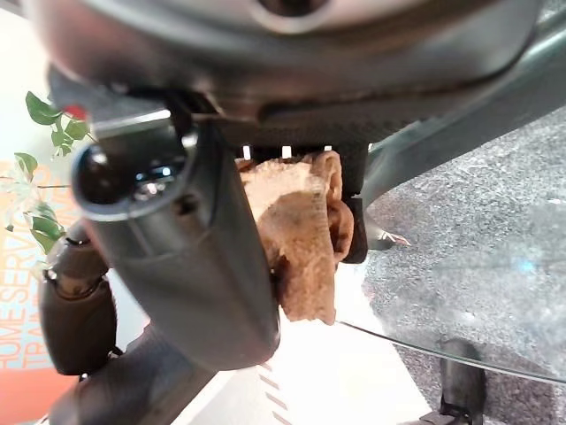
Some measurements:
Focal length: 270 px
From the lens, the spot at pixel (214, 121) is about 6 cm away.
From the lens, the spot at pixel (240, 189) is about 7 cm away.
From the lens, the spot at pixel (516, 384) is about 48 cm away.
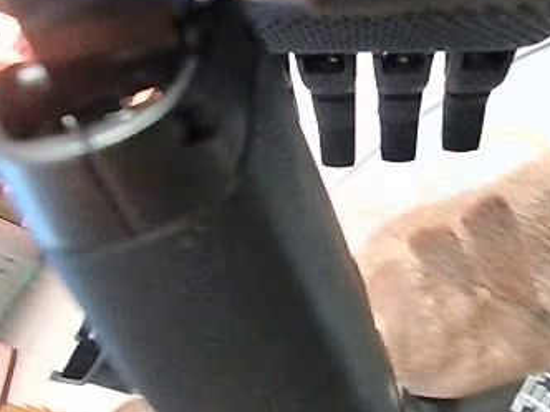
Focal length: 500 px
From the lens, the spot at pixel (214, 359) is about 7 cm away.
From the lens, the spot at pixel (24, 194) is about 6 cm away.
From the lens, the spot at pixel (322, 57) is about 9 cm away.
